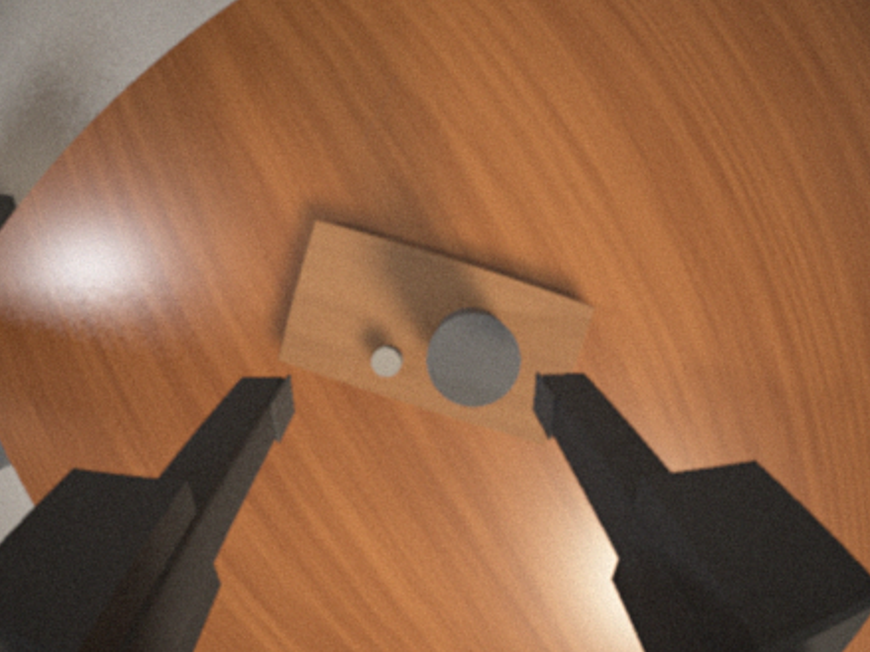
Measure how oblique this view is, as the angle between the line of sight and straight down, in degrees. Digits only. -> 6
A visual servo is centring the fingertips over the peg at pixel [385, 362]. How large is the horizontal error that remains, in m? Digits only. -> 0.015
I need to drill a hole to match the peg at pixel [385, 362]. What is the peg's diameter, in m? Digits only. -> 0.011
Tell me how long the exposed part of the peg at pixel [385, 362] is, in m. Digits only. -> 0.008
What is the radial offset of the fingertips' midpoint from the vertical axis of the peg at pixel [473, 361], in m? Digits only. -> 0.017
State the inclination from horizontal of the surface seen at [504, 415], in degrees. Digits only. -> 0
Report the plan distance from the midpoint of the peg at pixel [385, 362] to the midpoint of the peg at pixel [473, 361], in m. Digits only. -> 0.031
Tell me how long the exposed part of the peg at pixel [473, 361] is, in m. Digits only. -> 0.033
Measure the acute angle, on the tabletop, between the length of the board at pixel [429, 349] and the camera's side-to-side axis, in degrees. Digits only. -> 17
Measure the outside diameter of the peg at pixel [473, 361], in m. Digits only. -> 0.029
